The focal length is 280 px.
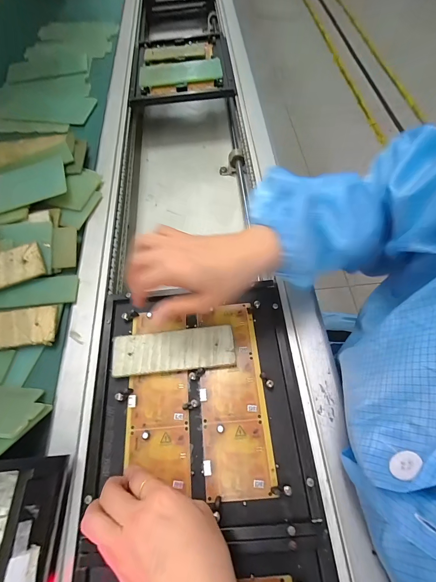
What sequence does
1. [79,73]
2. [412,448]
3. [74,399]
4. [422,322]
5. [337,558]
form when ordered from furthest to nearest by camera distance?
1. [79,73]
2. [74,399]
3. [337,558]
4. [422,322]
5. [412,448]

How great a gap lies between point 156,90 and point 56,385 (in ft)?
2.022

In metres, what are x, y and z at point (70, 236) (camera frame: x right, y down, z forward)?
(-0.224, -0.083, 0.414)

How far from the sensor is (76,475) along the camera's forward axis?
0.944 feet

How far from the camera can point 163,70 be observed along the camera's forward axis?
0.627 metres

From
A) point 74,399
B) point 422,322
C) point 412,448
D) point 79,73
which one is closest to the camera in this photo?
point 412,448

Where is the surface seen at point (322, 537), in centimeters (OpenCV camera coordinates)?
(9.6, 22.8, 26.1)

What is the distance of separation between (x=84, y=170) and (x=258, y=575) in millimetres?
584

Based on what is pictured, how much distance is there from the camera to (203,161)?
0.662 meters

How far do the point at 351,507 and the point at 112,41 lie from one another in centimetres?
104.8

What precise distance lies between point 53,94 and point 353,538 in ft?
2.945

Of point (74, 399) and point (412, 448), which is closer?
point (412, 448)

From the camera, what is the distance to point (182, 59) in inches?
25.11

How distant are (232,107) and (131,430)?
0.681m

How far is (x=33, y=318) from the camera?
35.5 centimetres

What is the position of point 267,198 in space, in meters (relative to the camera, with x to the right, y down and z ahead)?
(0.050, -0.094, 0.281)

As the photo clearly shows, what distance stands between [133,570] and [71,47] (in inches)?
38.54

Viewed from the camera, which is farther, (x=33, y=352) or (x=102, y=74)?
(x=102, y=74)

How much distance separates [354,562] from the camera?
252 millimetres

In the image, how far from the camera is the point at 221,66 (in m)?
0.613

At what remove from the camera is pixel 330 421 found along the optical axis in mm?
303

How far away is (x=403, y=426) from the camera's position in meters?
0.198

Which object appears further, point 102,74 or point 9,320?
point 102,74
